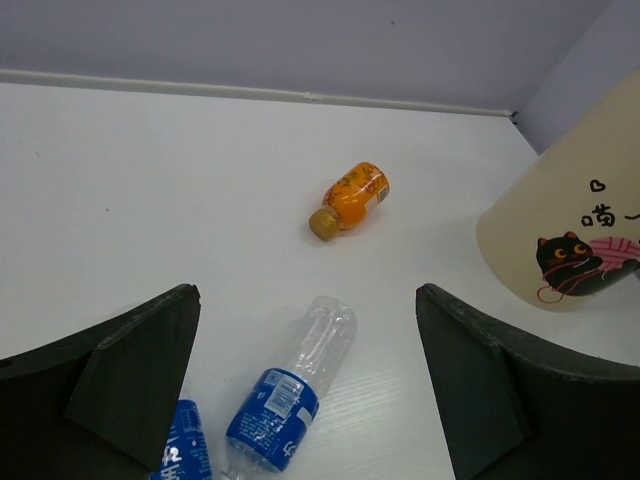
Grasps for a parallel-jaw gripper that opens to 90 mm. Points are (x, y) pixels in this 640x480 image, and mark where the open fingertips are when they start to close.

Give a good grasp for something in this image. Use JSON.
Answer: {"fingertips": [[325, 183], [370, 221]]}

